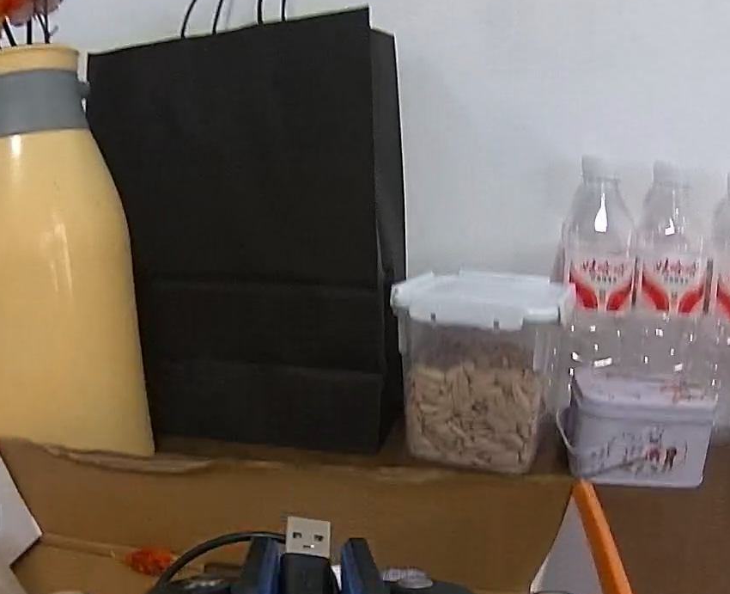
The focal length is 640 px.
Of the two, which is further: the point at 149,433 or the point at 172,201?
the point at 172,201

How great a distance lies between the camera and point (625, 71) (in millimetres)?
495

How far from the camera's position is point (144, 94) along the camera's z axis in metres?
0.484

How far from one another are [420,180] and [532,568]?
0.353 m

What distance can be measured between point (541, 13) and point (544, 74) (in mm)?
56

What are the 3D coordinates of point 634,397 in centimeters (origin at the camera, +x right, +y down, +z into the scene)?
(19.1, 6.5, 41.9)

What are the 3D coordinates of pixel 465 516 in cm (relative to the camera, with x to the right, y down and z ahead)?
(5.0, 10.4, 29.2)

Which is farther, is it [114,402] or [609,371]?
[609,371]

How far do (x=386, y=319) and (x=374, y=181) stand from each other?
10.0cm

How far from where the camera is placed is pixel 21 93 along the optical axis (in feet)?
1.201

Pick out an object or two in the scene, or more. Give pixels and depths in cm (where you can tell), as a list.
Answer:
- black USB cable [306, 559]
- box [308, 496]: 30.1 cm

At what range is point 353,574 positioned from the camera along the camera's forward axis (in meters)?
0.102

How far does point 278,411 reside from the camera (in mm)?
490

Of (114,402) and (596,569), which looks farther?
(114,402)

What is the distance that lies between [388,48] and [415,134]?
89 mm

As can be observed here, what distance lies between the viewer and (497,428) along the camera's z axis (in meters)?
0.433

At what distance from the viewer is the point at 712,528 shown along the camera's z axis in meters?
0.356

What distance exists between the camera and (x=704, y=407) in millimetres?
404
